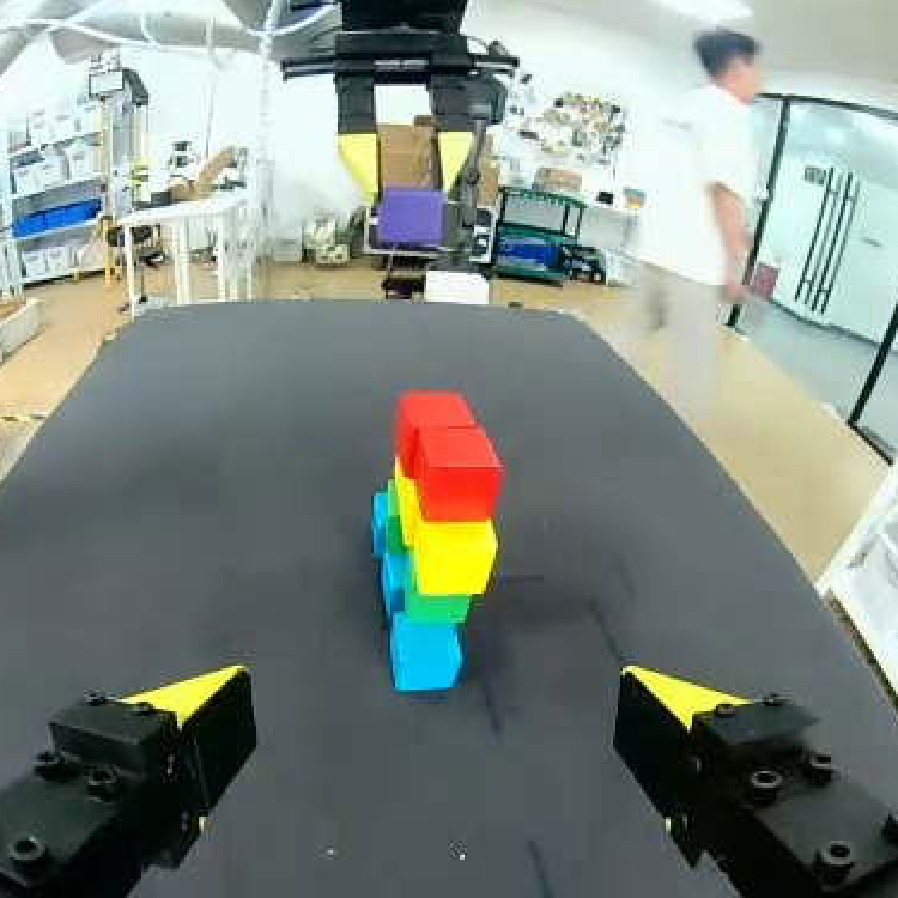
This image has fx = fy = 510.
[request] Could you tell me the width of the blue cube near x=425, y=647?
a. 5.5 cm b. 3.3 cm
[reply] b.
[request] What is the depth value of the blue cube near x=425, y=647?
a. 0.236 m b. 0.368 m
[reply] a.
